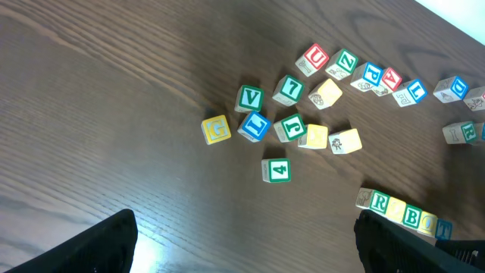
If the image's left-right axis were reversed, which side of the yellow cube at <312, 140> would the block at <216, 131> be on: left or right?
right

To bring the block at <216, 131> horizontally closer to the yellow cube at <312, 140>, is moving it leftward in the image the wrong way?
yes

